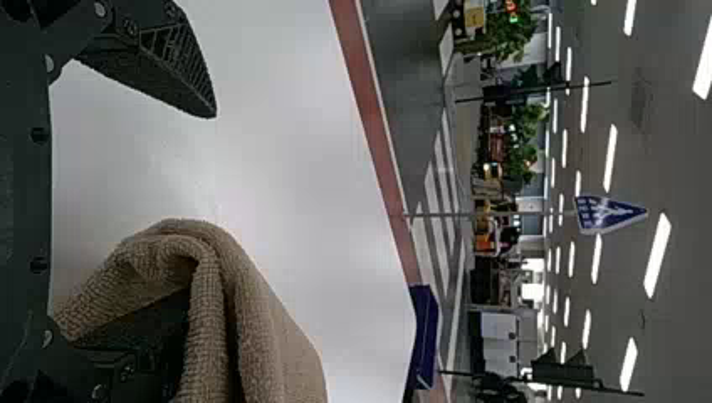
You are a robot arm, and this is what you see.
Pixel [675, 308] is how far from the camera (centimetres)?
approximately 411.5cm
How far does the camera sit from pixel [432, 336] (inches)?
approximately 89.7in
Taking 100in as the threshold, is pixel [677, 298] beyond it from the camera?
yes
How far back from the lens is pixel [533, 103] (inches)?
approximately 364.0in
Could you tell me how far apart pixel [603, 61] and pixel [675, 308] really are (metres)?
approximately 4.406m
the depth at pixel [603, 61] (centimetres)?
approximately 638.7cm
